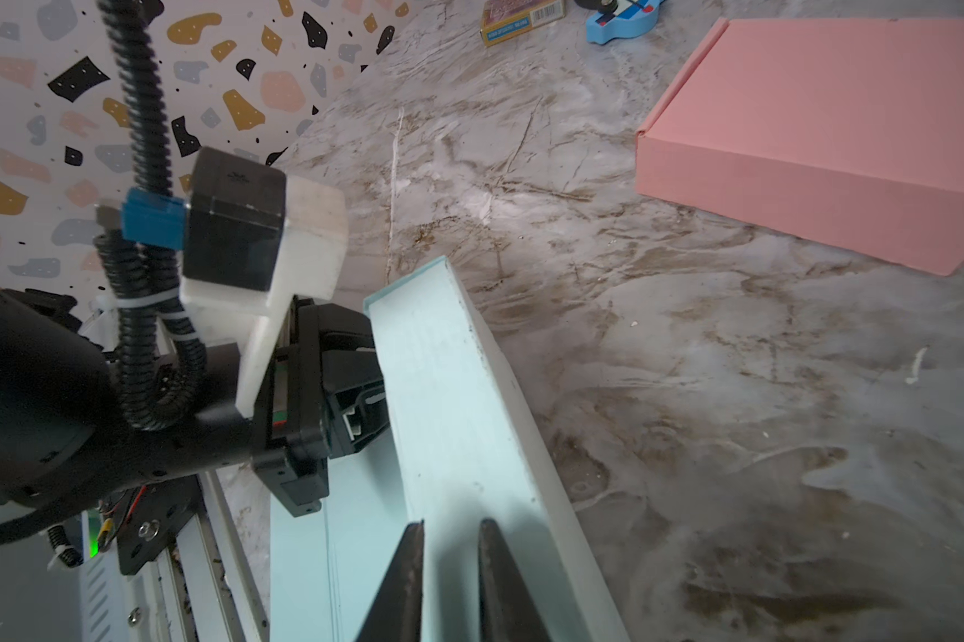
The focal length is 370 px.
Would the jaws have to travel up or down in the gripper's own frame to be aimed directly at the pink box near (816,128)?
The gripper should go up.
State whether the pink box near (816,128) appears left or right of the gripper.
Easy: right.
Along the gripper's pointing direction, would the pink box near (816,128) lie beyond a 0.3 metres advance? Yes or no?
no
